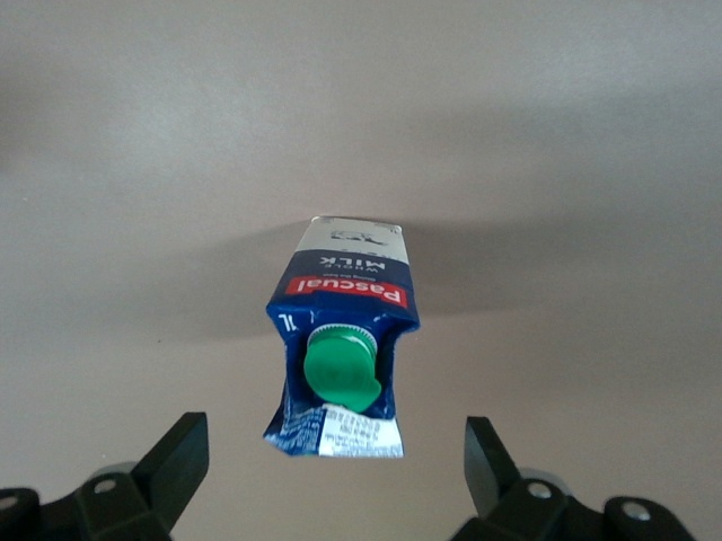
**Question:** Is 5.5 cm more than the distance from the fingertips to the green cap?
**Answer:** Yes.

